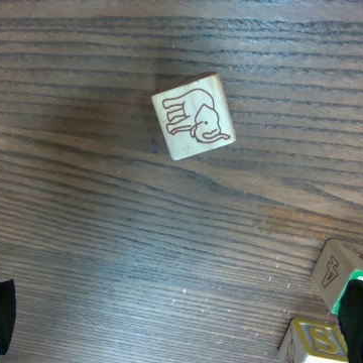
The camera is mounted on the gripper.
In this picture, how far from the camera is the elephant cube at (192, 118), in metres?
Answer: 0.139 metres or so.
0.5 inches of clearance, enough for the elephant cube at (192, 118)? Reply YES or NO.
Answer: NO
